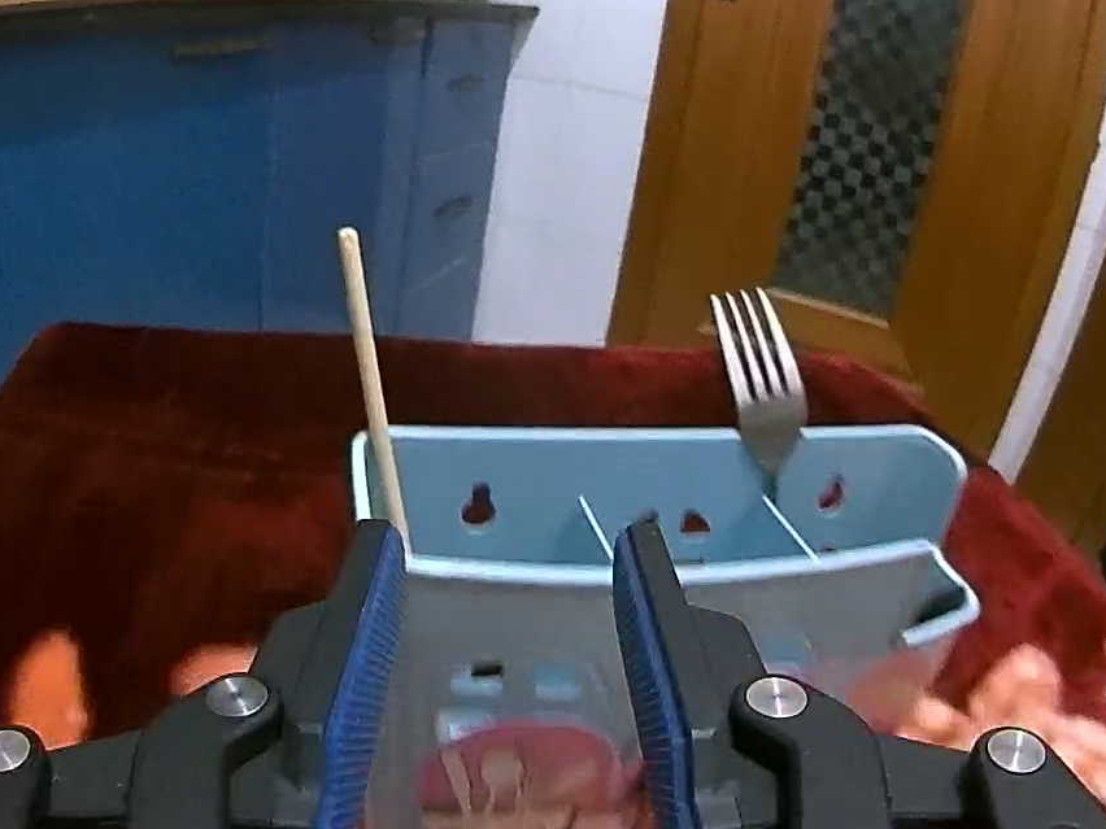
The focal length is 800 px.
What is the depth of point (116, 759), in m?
0.07
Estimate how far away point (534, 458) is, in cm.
22.4
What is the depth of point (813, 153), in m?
1.43
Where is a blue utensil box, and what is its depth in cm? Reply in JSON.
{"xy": [508, 745], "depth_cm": 18.0}
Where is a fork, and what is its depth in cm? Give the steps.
Pixel: (761, 365)
Edge pixels: (743, 291), (784, 464)
Size in pixels = √((784 − 743)² + (464 − 291)²) = 178 px
Real size ≈ 5.6 cm
Distance = focal length × real size ÷ size in pixels = 800 × 5.6 ÷ 178 = 25.2 cm
